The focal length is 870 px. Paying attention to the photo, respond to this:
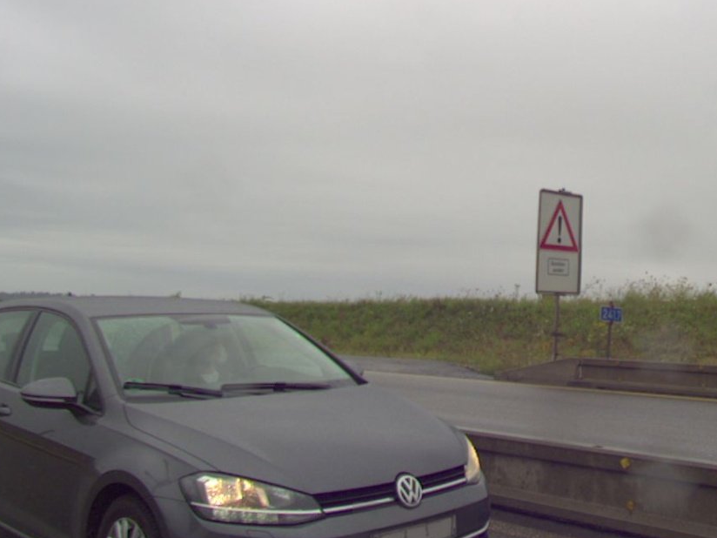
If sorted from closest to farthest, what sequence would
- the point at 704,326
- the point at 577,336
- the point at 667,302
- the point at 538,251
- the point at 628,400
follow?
1. the point at 628,400
2. the point at 538,251
3. the point at 704,326
4. the point at 577,336
5. the point at 667,302

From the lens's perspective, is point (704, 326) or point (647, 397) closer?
point (647, 397)

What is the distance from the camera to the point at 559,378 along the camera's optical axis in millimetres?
14401

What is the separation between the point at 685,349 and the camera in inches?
802

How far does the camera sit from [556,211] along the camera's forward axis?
16.8m

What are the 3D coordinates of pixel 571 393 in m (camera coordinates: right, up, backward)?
(3.45, -1.95, -13.66)

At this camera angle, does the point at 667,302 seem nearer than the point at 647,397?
No

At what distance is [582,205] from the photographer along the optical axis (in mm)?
17057

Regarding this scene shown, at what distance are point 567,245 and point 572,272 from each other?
212 cm

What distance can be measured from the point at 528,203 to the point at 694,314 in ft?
27.3

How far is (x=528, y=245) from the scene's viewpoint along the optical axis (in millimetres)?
16762

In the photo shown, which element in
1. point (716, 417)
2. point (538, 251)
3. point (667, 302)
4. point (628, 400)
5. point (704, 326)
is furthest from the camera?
point (667, 302)

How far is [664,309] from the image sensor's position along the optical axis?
23701 mm

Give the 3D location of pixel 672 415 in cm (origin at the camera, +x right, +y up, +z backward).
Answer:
(399, -181, -1056)

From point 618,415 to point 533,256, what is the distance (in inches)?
244

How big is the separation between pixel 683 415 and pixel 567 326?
14.9 m

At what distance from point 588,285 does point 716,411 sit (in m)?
6.08

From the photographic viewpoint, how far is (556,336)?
24656 millimetres

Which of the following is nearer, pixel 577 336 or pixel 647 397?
pixel 647 397

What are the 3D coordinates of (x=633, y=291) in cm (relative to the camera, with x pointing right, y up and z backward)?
(842, -66, -2554)

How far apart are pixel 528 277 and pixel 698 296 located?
984 centimetres

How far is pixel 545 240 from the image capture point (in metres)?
16.6

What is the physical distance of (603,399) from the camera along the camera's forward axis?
13493 millimetres
